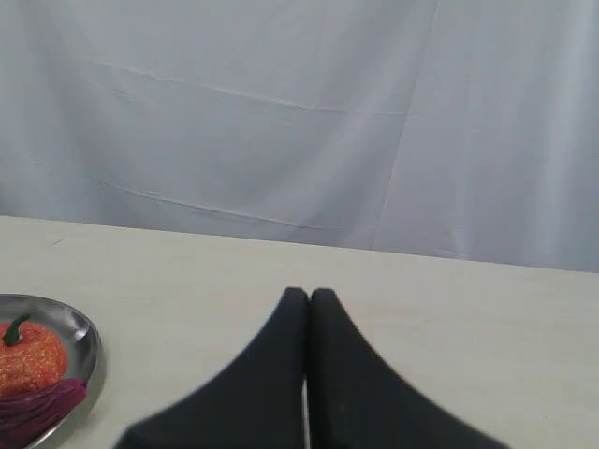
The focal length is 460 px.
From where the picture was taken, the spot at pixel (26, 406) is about 338 mm away.
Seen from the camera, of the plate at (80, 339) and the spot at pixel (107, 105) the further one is the spot at pixel (107, 105).
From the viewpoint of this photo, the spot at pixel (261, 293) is 571 mm away.
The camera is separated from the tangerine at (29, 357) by 363 mm.
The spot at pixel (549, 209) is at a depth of 831 mm.
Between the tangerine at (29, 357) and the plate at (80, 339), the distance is 81 mm.
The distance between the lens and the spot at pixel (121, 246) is 667 mm.
